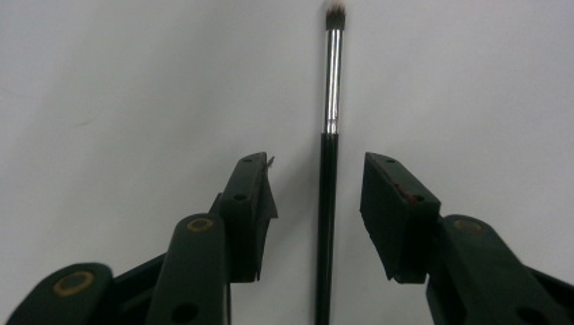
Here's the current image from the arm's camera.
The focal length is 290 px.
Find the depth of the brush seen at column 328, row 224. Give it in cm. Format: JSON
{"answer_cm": 13.4}
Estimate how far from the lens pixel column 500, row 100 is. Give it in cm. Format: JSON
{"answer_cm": 12.5}
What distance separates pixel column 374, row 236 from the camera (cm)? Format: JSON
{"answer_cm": 9.3}
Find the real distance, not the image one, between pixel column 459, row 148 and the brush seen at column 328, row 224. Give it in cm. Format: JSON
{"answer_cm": 6.7}
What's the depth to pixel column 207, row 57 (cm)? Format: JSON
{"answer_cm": 12.4}
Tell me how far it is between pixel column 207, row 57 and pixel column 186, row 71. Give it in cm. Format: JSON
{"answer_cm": 1.1}
